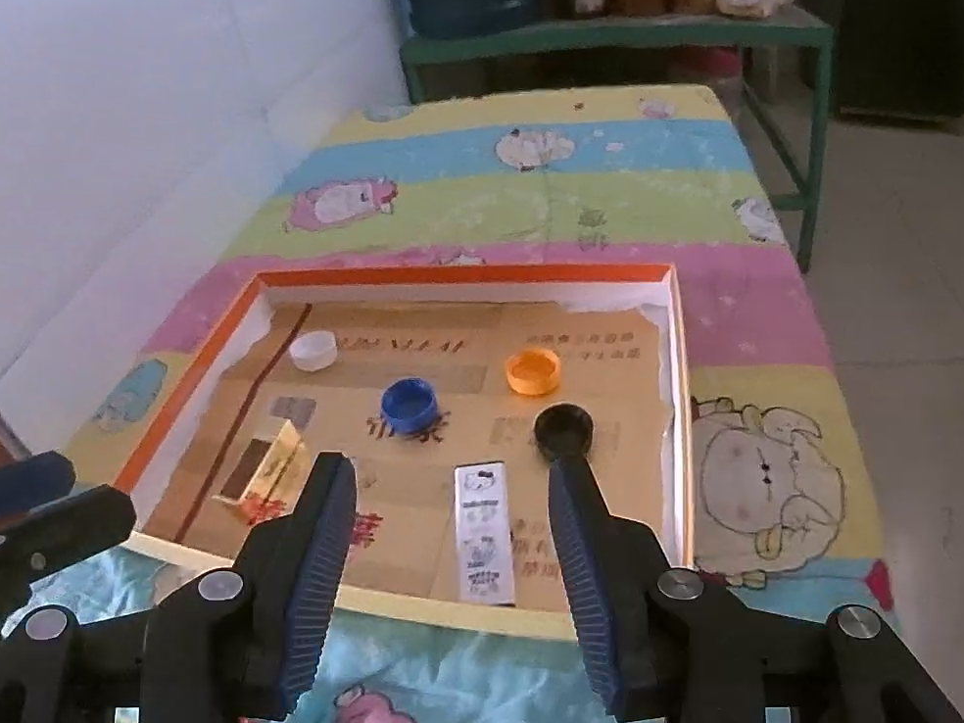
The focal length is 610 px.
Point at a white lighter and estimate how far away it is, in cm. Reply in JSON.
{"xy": [485, 534], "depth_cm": 26.1}
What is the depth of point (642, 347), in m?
0.349
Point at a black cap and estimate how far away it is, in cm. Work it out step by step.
Location: (565, 428)
Opposite edges: (534, 434), (593, 429)
Apparent span = sqrt((593 - 534)**2 + (434 - 429)**2) = 59 px
Actual span ~ 3.0 cm
Distance from the camera = focal length * actual span / apparent span = 610 * 3.0 / 59 = 31.0 cm
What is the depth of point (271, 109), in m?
0.659
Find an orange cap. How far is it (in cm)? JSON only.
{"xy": [533, 372], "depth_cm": 34.1}
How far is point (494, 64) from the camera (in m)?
1.727
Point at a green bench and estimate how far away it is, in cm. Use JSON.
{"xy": [615, 32], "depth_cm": 96.3}
